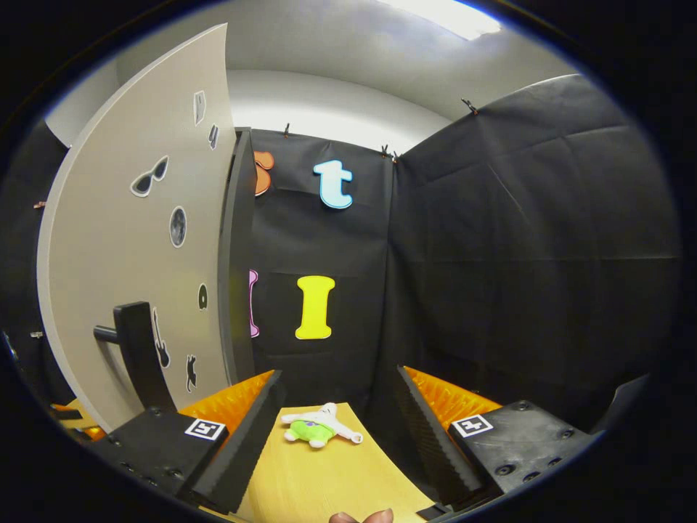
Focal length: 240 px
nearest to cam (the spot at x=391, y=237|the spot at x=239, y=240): The spot at x=239, y=240
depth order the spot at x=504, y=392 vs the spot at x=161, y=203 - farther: The spot at x=504, y=392
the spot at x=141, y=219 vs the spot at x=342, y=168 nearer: The spot at x=141, y=219
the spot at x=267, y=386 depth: 11.2 centimeters
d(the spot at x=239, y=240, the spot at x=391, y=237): 80.8 centimeters
